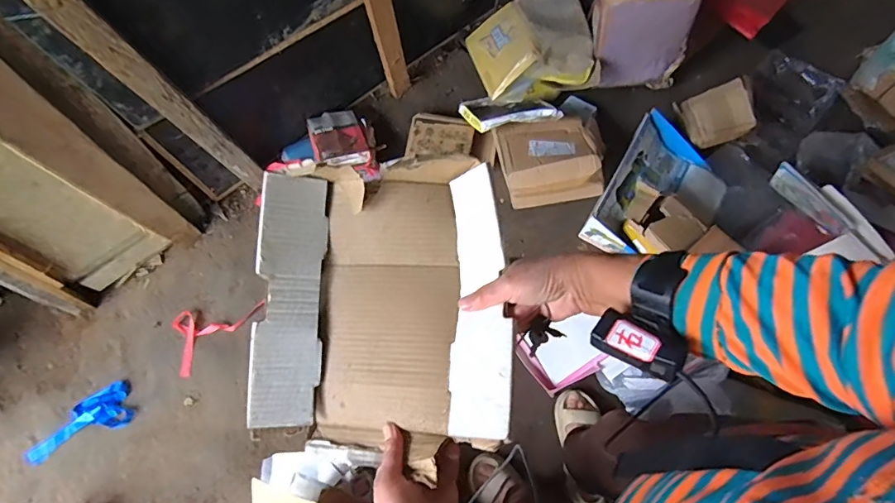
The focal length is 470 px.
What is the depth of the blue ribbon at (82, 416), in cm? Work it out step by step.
Edge pixels: (24, 455), (131, 392)
True span ≈ 32.7 cm
Apparent span = √((131 − 24)² + (455 − 392)²) = 124 px
Depth = focal length × true span / apparent span = 470 × 32.7 / 124 = 123.9 cm
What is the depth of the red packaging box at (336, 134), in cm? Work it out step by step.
Edge pixels: (308, 136), (373, 136)
True span ≈ 19.7 cm
Apparent span = 373 − 308 = 65 px
Depth = focal length × true span / apparent span = 470 × 19.7 / 65 = 142.4 cm
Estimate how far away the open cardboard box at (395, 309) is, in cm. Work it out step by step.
Edge pixels: (412, 179), (412, 459)
True span ≈ 29.4 cm
Apparent span = 459 − 179 = 280 px
Depth = focal length × true span / apparent span = 470 × 29.4 / 280 = 49.4 cm
